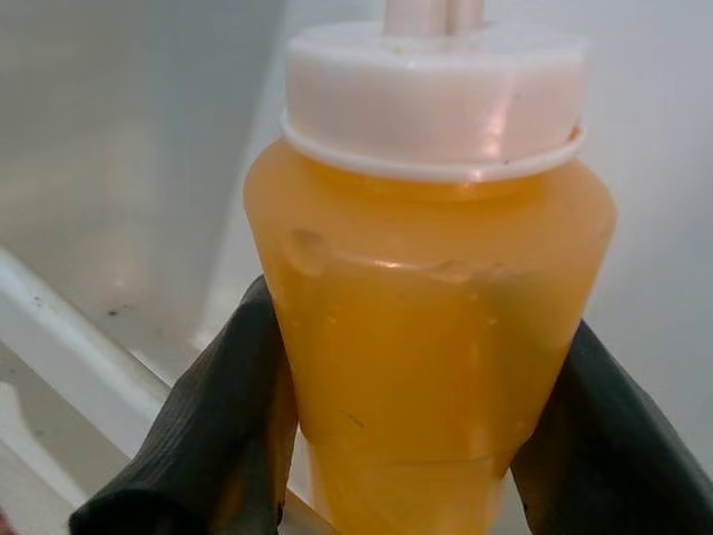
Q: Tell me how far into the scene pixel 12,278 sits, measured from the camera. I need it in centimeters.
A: 9.4cm.
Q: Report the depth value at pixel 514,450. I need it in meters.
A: That's 0.070m.
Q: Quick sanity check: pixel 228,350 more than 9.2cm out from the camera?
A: No.
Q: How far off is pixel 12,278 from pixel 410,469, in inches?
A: Around 3.5in, point to point.
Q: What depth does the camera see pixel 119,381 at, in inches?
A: Looks like 3.3in.
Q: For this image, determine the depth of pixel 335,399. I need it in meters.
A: Its depth is about 0.065m.
